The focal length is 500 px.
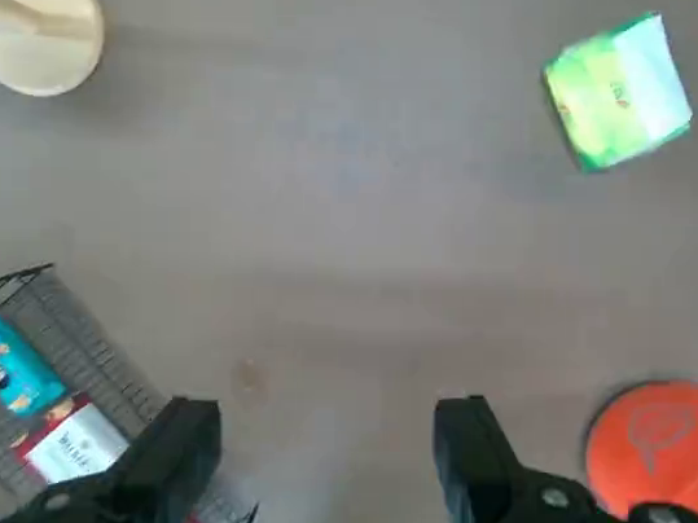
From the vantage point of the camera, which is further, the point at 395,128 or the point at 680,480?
the point at 395,128

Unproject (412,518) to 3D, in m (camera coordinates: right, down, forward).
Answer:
(0.080, 0.324, 0.635)

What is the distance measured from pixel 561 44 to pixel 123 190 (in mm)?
529

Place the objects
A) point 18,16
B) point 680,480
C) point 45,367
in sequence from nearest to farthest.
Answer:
point 680,480, point 18,16, point 45,367

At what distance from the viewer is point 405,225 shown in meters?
0.581

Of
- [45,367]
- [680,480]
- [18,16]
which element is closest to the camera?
[680,480]

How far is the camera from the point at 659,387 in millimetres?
566

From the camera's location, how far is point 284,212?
23.10 inches

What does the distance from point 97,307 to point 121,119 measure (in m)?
0.227

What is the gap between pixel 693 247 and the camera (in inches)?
22.33

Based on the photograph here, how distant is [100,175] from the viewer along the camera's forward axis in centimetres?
59.3

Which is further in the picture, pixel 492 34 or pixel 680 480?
pixel 492 34

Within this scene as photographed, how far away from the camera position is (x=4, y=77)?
0.575 m

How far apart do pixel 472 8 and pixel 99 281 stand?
539 mm

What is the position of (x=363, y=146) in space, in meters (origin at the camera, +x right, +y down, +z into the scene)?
(0.016, -0.132, 0.571)

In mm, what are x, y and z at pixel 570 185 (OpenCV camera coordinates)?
(254, -87, 565)

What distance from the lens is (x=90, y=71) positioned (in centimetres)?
57.0

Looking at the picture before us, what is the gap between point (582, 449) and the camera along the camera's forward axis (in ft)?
1.996

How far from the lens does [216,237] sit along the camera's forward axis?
0.595 meters

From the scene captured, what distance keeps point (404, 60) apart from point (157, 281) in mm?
389

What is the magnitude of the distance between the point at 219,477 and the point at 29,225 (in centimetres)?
38.7

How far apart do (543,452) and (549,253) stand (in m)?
0.247
